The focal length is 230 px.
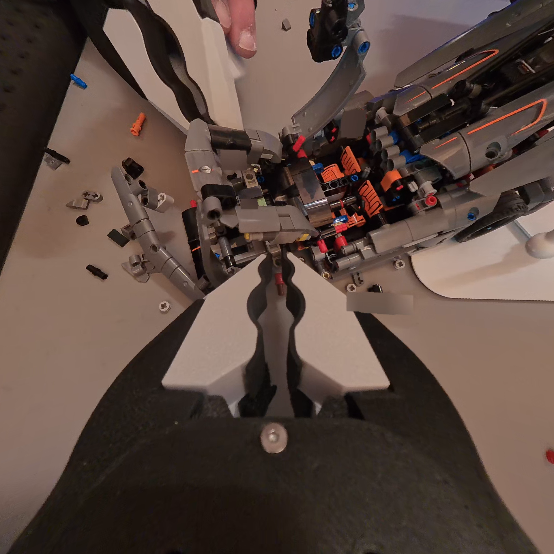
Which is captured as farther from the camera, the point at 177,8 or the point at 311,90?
the point at 311,90

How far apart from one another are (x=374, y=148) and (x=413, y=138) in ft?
0.078

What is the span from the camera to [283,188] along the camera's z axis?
0.161 metres

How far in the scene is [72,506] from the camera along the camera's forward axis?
0.043 meters

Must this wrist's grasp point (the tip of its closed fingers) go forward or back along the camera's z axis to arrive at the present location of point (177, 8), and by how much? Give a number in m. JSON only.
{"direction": "back", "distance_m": 0.031}

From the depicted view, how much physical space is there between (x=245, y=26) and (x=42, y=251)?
22.2cm

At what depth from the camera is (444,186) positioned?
148mm

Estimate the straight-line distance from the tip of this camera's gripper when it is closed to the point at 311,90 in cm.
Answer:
20.5

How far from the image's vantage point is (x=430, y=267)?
0.189 metres

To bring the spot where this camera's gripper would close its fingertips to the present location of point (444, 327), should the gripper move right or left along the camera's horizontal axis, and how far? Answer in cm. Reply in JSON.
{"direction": "right", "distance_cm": 12.8}

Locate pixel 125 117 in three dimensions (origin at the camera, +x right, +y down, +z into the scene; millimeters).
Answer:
(-148, -155, 227)

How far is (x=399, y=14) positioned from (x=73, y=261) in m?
0.446

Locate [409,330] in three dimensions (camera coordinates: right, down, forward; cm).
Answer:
(10.1, 4.1, 17.7)

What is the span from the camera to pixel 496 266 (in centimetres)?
19.1

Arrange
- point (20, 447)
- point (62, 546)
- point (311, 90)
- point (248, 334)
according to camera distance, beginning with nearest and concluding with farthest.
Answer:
point (62, 546), point (248, 334), point (20, 447), point (311, 90)

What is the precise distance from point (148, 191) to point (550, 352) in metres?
0.317

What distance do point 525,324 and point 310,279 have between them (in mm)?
194

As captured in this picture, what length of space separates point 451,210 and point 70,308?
0.274 m

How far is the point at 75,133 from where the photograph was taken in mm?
220

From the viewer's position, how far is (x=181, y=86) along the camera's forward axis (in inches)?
5.93

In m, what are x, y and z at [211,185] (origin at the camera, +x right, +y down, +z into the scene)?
(-0.032, -0.044, 0.113)

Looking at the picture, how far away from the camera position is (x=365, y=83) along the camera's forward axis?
24.8 centimetres

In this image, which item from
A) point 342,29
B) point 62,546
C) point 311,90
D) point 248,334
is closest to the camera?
point 62,546

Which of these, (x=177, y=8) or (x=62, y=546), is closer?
(x=62, y=546)

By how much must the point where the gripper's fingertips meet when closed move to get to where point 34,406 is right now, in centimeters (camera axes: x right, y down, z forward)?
(-16.3, 10.2, 0.4)

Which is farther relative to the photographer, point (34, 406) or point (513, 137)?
point (34, 406)

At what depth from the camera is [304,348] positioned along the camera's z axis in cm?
7.4
